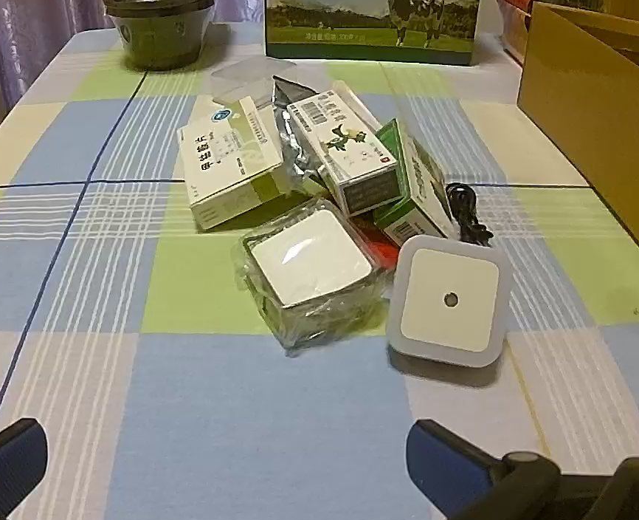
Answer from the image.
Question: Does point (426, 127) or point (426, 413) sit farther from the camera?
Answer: Point (426, 127).

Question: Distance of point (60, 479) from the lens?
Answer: Approx. 21.7 centimetres.

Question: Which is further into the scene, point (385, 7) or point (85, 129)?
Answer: Point (385, 7).

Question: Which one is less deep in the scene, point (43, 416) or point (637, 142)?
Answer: Point (43, 416).

